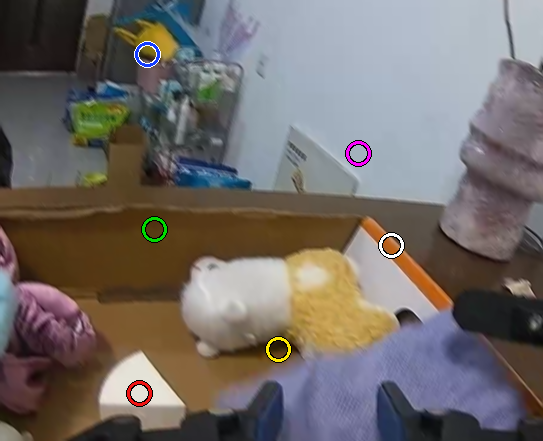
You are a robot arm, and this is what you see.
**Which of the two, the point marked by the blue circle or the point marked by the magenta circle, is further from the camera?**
point marked by the blue circle

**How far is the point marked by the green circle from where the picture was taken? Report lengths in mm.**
282

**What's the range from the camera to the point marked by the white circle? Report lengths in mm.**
309

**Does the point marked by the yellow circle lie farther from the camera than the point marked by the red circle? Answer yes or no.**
Yes.

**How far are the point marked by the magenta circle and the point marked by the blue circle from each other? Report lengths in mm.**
1655

